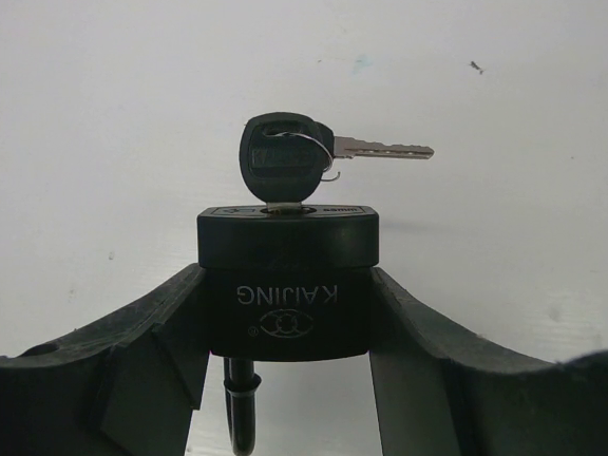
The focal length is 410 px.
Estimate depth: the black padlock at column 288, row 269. 0.127 m.
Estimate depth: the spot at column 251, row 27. 0.311 m.
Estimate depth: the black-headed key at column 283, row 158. 0.131 m.
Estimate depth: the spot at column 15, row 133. 0.301 m.
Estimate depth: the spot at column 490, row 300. 0.267 m.
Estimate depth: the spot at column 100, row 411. 0.065 m.
